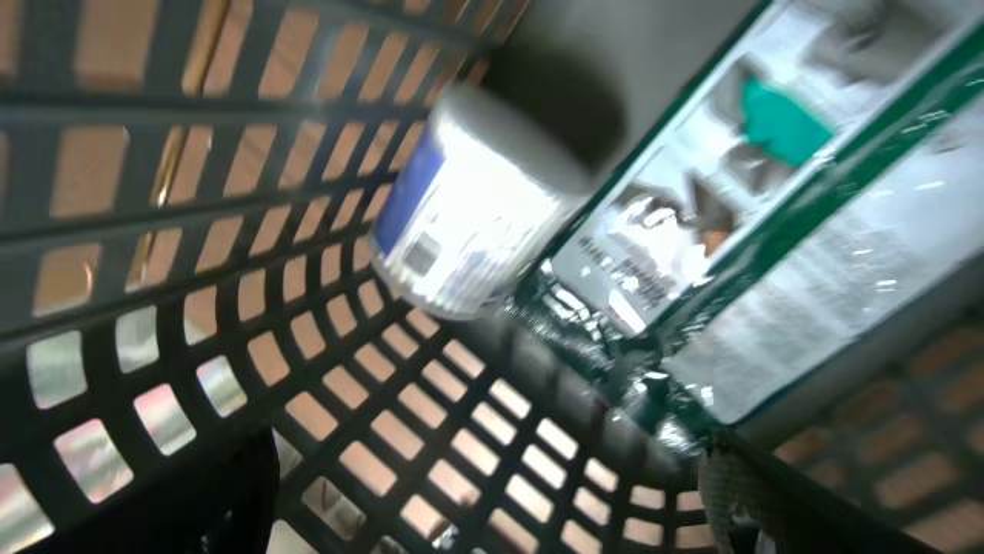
**Question:** Question for the scene: gripper goes 0.09 m ahead in its facing direction — is the barcode still beyond it? Yes or no?
**Answer:** Yes

**Question:** Please report the left/right offset of the barcode from the gripper. (in m) No need to be exact.
**Answer:** Left 0.03 m

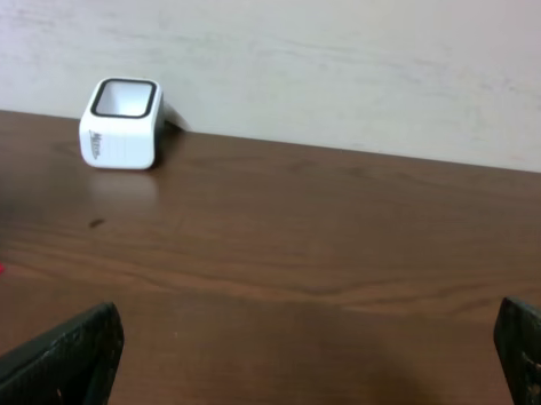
**Question:** Question for the scene: gripper goes 0.2 m ahead in its facing direction — is the small white box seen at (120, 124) still beyond it? Yes or no?
**Answer:** Yes

**Question:** Please report the left/right offset of the small white box from the gripper. (in m) No need to be exact.
**Answer:** Left 0.22 m

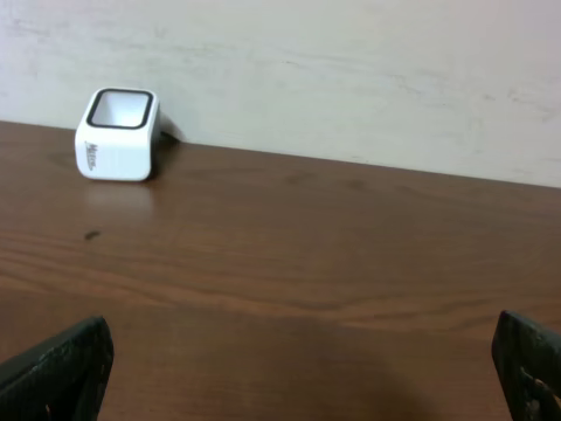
**Question:** Question for the scene: gripper goes 0.2 m ahead in its facing direction — is the small white box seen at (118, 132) still beyond it? Yes or no?
**Answer:** Yes

**Question:** Please report the left/right offset of the small white box from the gripper. (in m) No need to be exact.
**Answer:** Left 0.22 m

